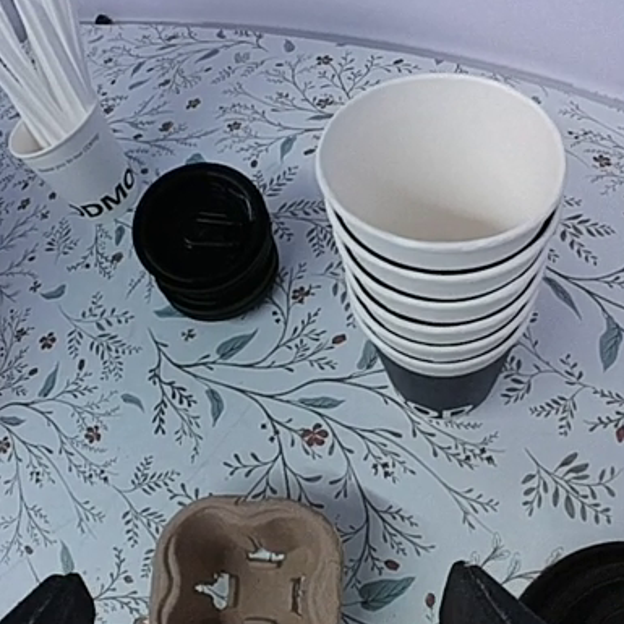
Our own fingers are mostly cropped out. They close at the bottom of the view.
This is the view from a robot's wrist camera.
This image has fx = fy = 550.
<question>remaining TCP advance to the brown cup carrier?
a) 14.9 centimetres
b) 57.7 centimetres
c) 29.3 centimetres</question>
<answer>a)</answer>
